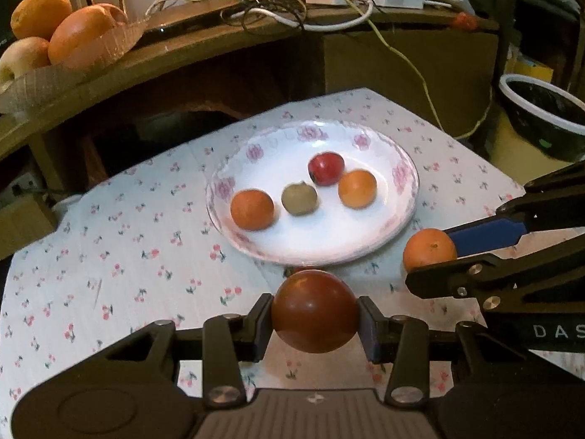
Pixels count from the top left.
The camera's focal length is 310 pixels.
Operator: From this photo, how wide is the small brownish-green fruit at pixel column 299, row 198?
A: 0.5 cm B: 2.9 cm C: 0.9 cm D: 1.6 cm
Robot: B
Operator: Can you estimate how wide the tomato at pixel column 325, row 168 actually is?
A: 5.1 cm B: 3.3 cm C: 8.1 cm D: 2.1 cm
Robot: B
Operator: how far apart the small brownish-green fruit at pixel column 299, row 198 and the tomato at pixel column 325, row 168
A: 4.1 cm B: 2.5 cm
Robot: A
